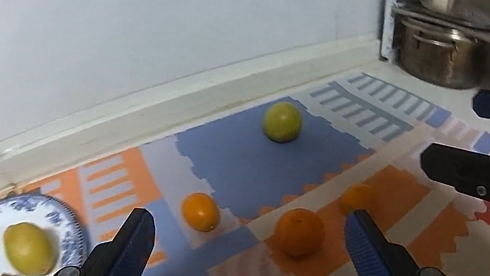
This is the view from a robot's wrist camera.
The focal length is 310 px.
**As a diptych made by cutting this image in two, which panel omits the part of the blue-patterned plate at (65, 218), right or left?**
right

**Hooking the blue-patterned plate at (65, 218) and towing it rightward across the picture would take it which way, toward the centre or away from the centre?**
toward the centre

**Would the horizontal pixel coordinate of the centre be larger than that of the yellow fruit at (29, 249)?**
yes

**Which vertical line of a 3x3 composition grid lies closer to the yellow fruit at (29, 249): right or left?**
left

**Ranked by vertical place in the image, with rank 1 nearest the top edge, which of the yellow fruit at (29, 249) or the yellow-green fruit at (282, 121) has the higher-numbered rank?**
the yellow fruit

